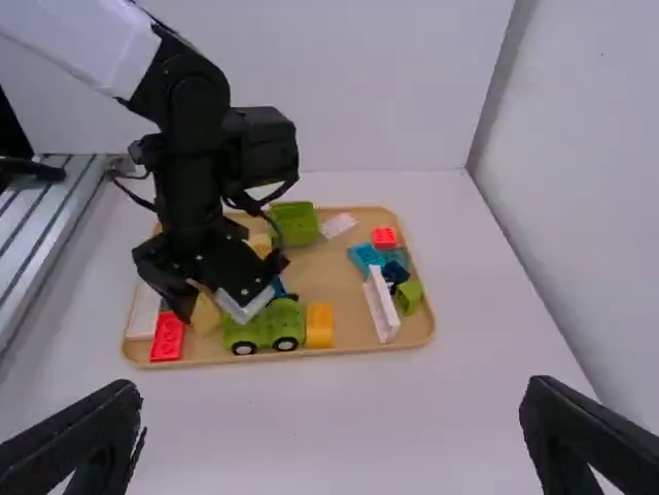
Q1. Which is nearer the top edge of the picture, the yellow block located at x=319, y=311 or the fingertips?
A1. the yellow block located at x=319, y=311

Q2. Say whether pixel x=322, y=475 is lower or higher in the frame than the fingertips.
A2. lower

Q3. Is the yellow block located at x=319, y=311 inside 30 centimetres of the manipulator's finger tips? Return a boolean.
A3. false

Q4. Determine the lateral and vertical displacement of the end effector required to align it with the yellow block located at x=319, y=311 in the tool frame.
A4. 1.6 centimetres left, 21.1 centimetres down

